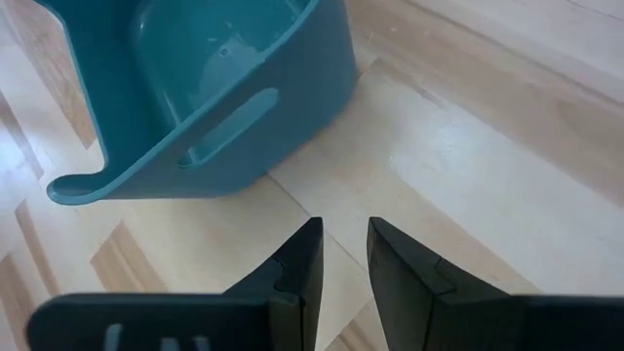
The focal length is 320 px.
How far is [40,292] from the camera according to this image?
233 millimetres

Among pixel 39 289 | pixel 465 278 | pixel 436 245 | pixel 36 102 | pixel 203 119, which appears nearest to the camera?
pixel 465 278

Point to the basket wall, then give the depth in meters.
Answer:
[211, 116], 0.114 meters

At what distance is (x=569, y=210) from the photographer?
0.127 meters

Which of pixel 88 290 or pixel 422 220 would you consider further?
pixel 88 290

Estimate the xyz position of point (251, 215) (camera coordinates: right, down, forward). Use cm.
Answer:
(-3.6, 2.2, 18.2)

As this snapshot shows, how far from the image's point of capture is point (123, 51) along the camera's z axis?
0.230 meters

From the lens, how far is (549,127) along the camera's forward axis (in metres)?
0.136

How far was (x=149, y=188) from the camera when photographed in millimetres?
130

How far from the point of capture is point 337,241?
16.1 cm

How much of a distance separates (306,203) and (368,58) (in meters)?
0.086

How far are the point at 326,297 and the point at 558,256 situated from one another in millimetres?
101

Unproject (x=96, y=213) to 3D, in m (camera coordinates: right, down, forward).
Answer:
(-0.160, 0.026, 0.230)

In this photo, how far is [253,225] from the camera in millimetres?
180

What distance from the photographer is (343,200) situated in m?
0.164

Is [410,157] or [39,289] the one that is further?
[39,289]

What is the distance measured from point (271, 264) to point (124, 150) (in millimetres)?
144

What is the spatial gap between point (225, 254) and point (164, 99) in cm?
12.1
